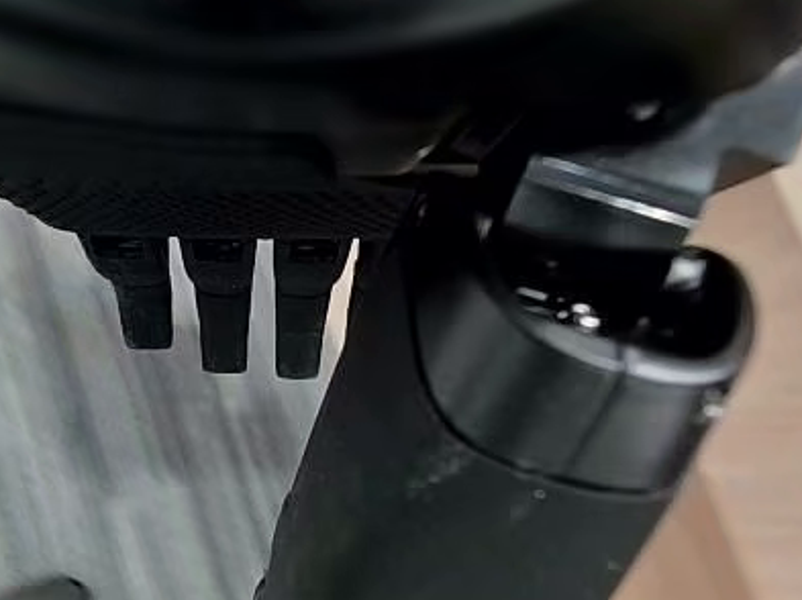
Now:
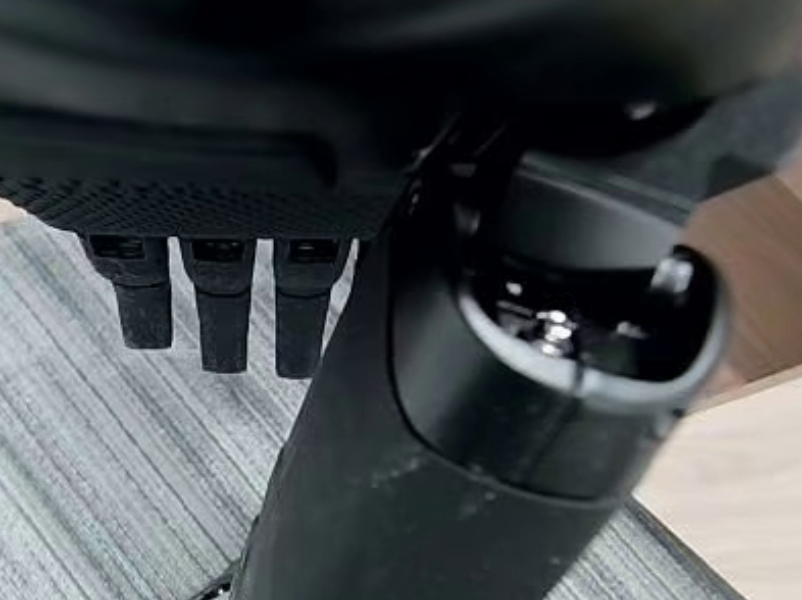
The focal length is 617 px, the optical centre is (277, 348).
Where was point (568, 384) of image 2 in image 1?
moved
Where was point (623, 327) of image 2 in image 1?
on the gripper
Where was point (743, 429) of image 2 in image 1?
out of view
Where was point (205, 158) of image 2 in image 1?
on the gripper
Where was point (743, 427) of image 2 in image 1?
out of view
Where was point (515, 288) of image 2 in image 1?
on the gripper
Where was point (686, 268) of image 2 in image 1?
on the gripper
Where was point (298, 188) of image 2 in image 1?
on the gripper
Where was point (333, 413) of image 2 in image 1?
on the gripper
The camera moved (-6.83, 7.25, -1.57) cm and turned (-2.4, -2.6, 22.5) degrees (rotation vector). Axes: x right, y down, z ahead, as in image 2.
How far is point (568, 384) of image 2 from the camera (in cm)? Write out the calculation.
In image 1: it moved, so can't triangulate
Estimated depth ≈ 5.2 cm
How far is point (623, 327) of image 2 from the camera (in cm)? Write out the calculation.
In image 1: it moves with the camera, so can't triangulate
Estimated depth ≈ 5.5 cm
